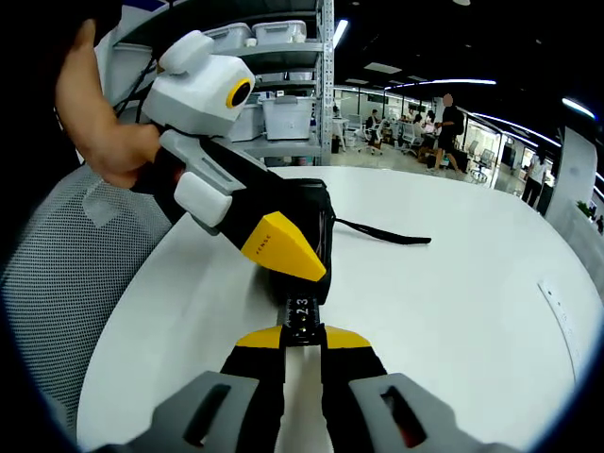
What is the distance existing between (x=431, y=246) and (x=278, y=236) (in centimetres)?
20.8

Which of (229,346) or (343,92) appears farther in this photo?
(343,92)

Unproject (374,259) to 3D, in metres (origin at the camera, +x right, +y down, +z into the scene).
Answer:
(0.074, 0.028, 0.206)

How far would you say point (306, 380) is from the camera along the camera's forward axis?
0.10m

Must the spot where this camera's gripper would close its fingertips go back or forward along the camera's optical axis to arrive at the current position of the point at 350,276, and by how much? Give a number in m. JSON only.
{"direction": "forward", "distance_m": 0.060}

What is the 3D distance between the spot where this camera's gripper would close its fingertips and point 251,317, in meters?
0.05

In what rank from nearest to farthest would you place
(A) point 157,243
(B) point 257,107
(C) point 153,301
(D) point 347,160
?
(C) point 153,301 → (A) point 157,243 → (B) point 257,107 → (D) point 347,160

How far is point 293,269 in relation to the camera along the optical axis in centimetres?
12.4

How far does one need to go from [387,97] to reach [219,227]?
21.731ft

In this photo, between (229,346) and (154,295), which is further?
(154,295)

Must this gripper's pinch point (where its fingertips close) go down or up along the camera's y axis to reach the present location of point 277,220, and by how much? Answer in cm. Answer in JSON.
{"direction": "up", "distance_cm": 6.9}

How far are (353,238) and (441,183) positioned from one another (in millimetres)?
405

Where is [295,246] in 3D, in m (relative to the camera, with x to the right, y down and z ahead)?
(-0.006, 0.008, 0.118)

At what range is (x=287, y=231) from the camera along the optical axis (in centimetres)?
11.7

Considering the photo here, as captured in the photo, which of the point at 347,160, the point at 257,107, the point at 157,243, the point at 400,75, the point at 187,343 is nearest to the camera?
the point at 187,343

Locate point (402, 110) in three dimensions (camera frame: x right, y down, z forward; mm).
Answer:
(2900, -3669, 4650)

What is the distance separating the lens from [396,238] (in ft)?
0.74

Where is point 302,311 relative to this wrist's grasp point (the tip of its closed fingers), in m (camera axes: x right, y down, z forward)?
(-0.006, -0.009, 0.001)

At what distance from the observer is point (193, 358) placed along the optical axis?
0.11 meters

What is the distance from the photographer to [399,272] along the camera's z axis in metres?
0.19

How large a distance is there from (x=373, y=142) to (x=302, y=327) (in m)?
4.68

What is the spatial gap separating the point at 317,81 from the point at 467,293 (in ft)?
5.16

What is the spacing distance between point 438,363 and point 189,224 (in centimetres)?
34.1

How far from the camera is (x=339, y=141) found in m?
3.80

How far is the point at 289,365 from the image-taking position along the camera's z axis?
11.5 centimetres

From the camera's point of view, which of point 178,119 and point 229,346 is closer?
point 178,119

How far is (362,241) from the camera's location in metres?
0.23
